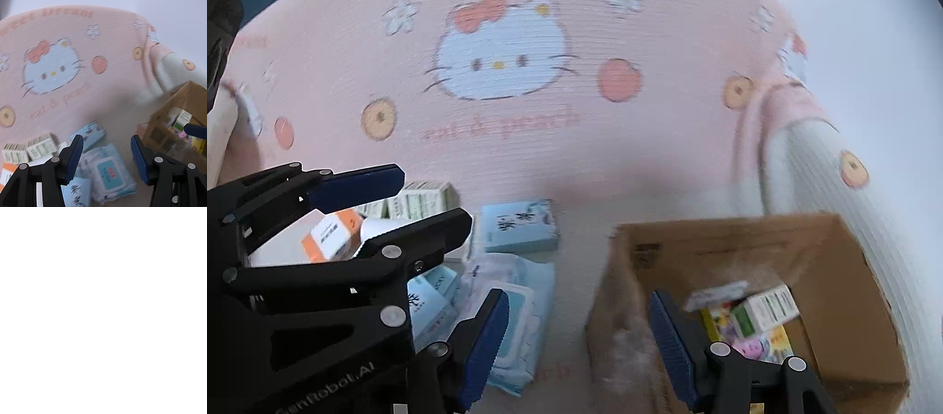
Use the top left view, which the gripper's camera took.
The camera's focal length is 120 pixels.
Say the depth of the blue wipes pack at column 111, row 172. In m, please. 0.257 meters.
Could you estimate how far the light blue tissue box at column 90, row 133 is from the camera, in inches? 14.0 inches.
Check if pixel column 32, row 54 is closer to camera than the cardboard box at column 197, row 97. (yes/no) Yes.
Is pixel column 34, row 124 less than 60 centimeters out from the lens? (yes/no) Yes.
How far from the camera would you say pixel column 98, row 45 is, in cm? 38.9 centimeters.
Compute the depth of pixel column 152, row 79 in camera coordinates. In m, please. 0.496 meters.
